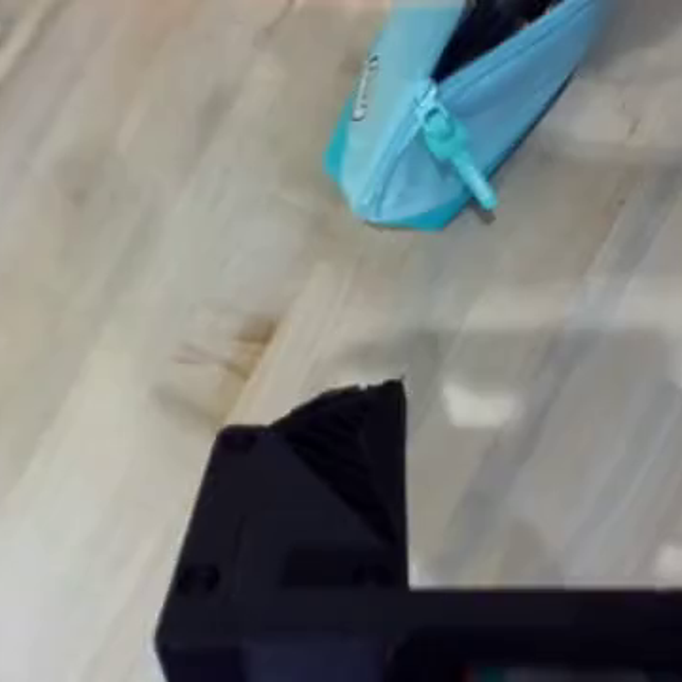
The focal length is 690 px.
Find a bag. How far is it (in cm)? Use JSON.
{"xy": [453, 97], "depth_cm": 30.1}
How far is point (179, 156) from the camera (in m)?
0.409
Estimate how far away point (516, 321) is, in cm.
38.5
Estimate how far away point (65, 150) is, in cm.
41.6
